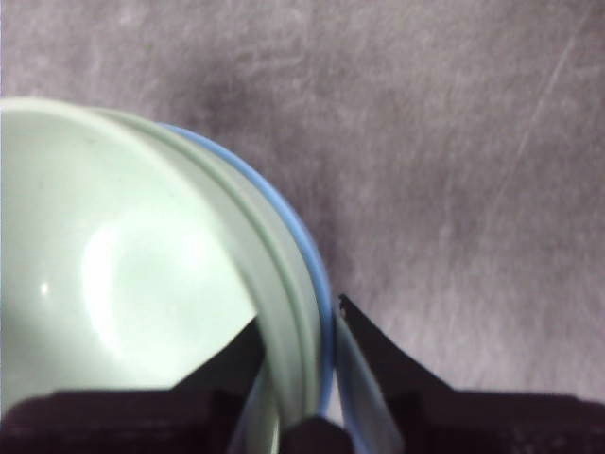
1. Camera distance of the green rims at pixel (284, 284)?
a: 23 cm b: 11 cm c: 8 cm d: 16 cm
b
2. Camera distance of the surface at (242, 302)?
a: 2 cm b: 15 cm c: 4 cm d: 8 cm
b
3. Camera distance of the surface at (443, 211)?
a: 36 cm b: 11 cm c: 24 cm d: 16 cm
d
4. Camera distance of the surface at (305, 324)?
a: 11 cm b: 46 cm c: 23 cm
a
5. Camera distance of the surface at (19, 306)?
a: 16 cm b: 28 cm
a
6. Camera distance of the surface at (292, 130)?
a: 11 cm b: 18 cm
b
